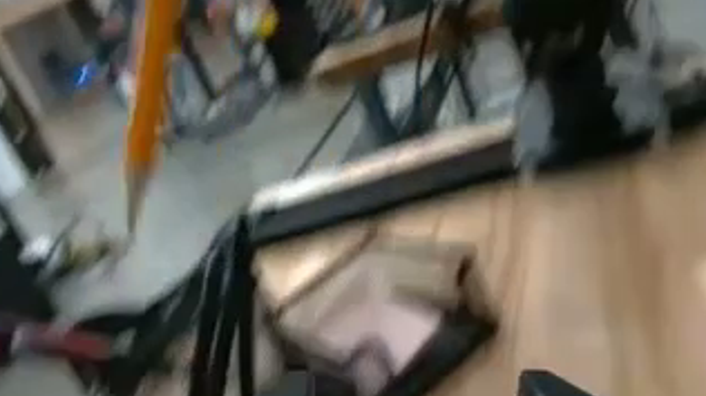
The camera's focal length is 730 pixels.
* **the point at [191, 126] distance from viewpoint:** 5415 millimetres
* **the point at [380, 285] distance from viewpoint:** 478 millimetres
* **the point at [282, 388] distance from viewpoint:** 96 millimetres
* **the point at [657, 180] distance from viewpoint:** 538 millimetres
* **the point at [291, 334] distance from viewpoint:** 429 millimetres
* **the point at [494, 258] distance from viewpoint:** 525 millimetres
